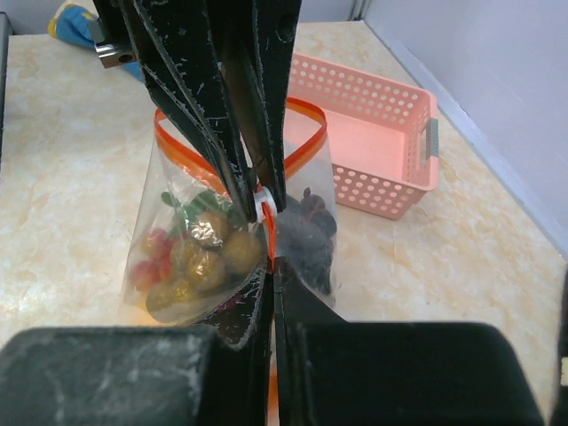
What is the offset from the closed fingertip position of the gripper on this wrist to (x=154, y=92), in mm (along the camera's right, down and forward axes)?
(-53, -75, 4)

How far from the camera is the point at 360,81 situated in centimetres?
54.1

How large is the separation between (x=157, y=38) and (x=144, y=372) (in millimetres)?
101

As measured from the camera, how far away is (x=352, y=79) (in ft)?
1.779

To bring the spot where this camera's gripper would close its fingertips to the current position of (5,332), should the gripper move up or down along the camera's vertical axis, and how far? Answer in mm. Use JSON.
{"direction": "down", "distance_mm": 93}

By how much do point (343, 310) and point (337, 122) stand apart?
12.59 inches

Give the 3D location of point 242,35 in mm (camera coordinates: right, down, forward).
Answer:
(-15, -65, 124)

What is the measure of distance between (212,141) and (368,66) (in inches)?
25.95

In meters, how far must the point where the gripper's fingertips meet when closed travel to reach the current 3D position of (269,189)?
0.034

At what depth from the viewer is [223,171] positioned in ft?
0.482

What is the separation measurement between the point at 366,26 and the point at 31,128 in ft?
2.299

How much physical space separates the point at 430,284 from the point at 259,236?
1.107ft

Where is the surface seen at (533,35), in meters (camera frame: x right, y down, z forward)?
(0.372, -0.269, 0.512)

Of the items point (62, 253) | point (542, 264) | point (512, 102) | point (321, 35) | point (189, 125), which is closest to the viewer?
point (189, 125)

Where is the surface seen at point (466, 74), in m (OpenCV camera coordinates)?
(0.334, -0.258, 0.631)

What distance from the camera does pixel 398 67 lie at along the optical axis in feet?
2.344

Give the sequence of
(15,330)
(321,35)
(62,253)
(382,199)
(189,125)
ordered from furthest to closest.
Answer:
1. (321,35)
2. (382,199)
3. (62,253)
4. (15,330)
5. (189,125)

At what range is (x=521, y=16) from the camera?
1.713 ft

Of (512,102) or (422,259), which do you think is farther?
(512,102)

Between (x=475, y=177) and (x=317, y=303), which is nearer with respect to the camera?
(x=317, y=303)

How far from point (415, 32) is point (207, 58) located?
753mm

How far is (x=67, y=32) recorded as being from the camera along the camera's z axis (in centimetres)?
56.7

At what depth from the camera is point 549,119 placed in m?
0.515

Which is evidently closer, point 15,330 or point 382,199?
point 15,330

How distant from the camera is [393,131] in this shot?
589 mm

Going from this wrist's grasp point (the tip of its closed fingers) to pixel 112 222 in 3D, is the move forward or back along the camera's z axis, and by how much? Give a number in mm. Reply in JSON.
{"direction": "forward", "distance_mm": 270}

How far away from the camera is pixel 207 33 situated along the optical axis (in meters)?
0.107
